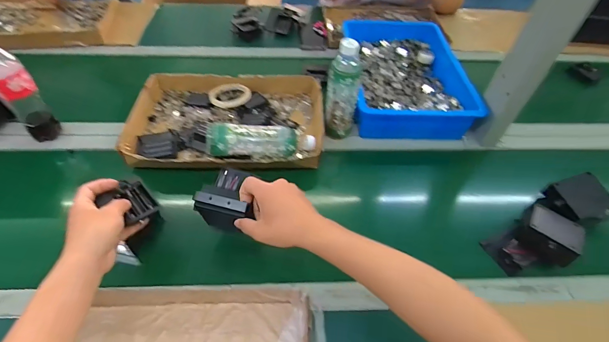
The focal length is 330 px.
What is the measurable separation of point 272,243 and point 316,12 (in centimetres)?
106.1

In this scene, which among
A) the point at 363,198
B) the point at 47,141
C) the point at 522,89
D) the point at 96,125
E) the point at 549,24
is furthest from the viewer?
the point at 363,198

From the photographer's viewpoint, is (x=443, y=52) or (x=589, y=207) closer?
(x=589, y=207)

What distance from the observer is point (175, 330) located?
1.543 feet

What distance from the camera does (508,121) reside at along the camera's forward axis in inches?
27.34

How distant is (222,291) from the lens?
0.49 meters

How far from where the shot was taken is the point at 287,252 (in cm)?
61.6

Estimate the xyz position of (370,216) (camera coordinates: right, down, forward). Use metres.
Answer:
(0.290, 0.199, 1.434)

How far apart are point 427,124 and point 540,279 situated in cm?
36.6

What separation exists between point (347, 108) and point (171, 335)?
1.671ft

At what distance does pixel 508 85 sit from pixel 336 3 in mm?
836

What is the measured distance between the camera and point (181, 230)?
24.64 inches

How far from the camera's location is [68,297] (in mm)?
367

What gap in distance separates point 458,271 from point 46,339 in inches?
24.50

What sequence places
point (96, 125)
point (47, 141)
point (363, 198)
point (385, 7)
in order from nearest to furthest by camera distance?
point (47, 141)
point (96, 125)
point (385, 7)
point (363, 198)

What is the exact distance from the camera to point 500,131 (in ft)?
2.36

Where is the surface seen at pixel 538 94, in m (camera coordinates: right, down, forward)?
(0.839, -0.274, 1.173)

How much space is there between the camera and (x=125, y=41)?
1.07m

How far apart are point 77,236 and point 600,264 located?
3.451ft

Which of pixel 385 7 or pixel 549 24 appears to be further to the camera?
pixel 385 7

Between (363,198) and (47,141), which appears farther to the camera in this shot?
(363,198)

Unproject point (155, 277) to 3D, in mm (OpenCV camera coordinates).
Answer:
(-283, 203, 619)

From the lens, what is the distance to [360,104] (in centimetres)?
70.3
